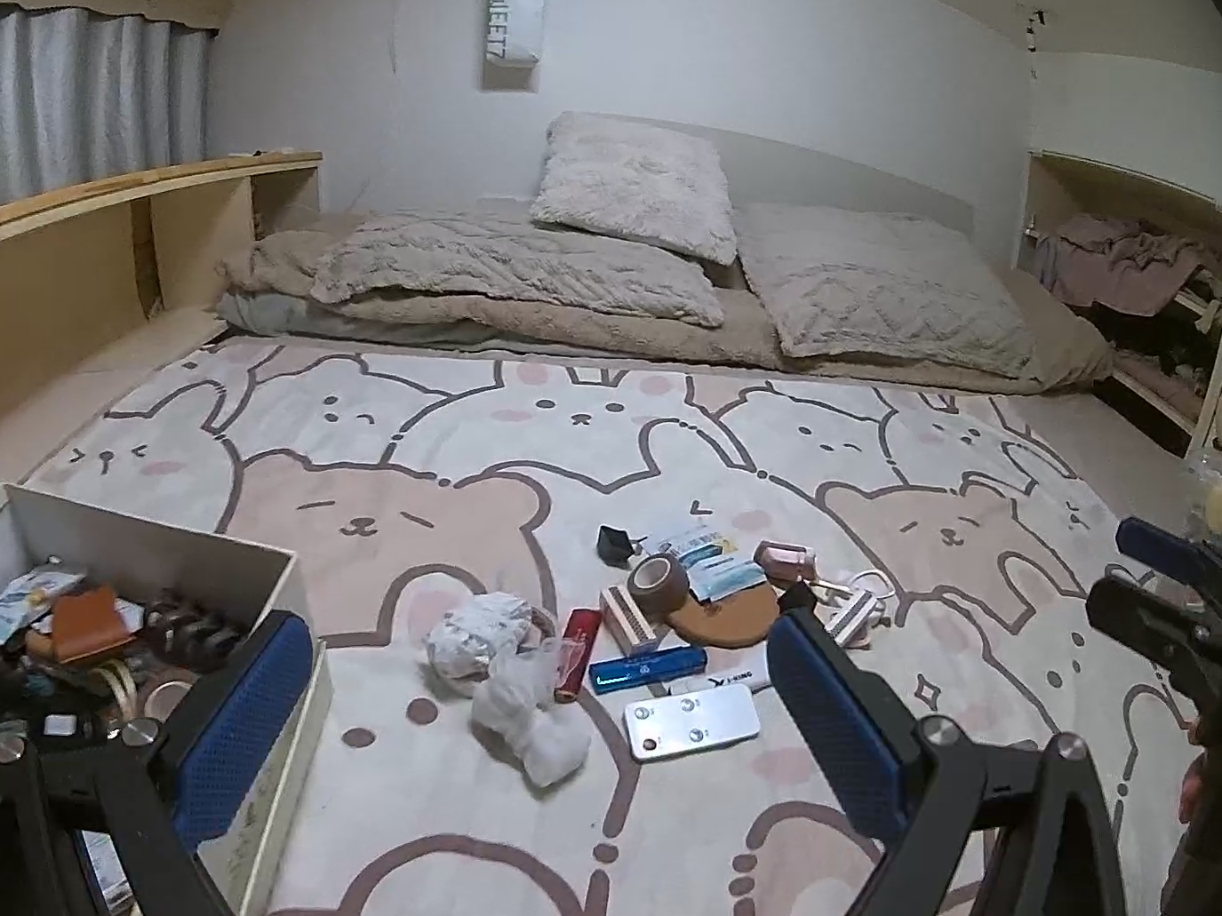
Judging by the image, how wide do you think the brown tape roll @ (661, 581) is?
4.2 cm.
